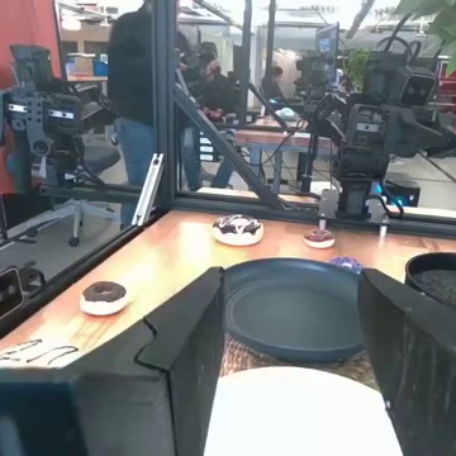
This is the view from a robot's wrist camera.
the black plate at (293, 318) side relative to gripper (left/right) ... right
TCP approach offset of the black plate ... 11 inches
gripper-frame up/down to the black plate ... down: 7 inches
